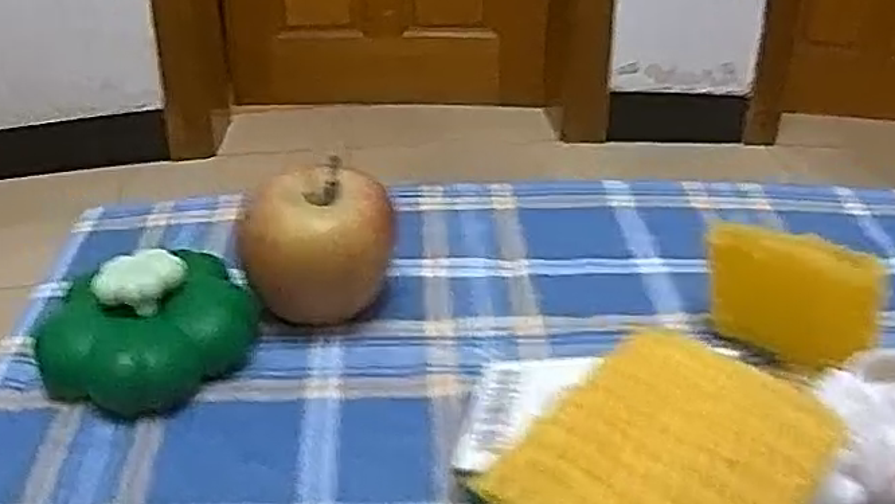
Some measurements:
Operator: Someone sees this photo reflected in a mirror. Which half, left or right, should they look at to find the green flower-shaped toy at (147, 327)?
Robot: Right.
Operator: Turned upside down by a half turn, would the image show the green flower-shaped toy in its right half?
Robot: Yes.
